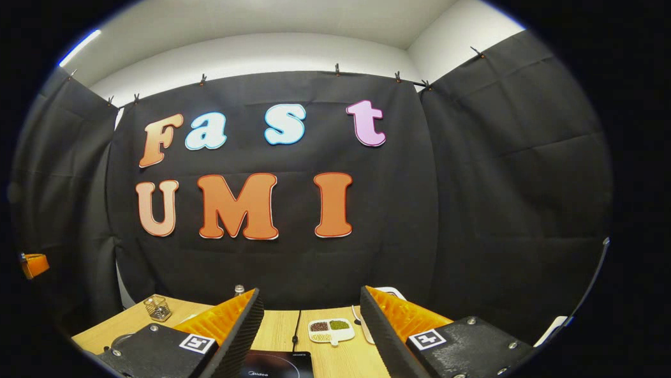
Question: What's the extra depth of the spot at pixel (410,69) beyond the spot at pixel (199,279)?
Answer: 0.445m

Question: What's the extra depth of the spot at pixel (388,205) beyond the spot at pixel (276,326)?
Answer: 0.364m

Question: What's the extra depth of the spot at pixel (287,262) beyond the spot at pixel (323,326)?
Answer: 0.250m

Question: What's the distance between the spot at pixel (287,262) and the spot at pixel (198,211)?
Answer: 0.488m

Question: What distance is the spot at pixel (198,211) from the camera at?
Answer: 0.753m

